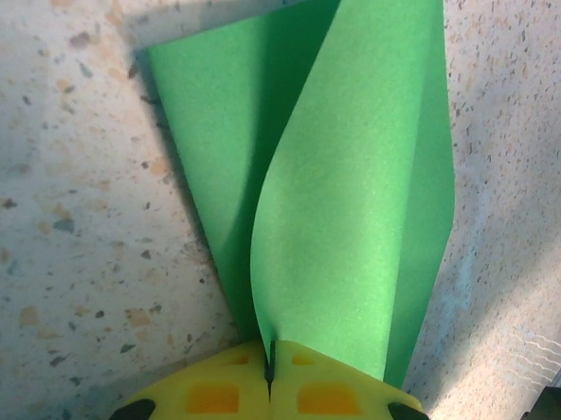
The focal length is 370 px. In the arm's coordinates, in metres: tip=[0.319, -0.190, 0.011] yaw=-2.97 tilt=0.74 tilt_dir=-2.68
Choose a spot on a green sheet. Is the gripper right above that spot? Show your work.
Green sheet: at (339, 105)
Going straight down, the gripper lands at: (262, 355)
Offset right in the picture ~ 0.012 m
Offset up in the picture ~ 0.061 m
Picture right, in the arm's axes = (cos(yaw), sin(yaw)) = (cos(-2.97), sin(-2.97)) = (-0.985, -0.171)
Picture up, in the arm's axes = (-sin(yaw), cos(yaw)) = (0.171, -0.985)
Move = offset right * picture right + offset up * picture up = 0.012 * (-0.985, -0.171) + 0.061 * (0.171, -0.985) = (-0.001, -0.062) m
Target = tip + move = (0.319, -0.190) + (-0.001, -0.062) = (0.318, -0.252) m
Distance to move = sqrt((-0.001)**2 + (-0.062)**2) = 0.062 m
Lined up (within 0.02 m)? 0.062 >= 0.02, so no
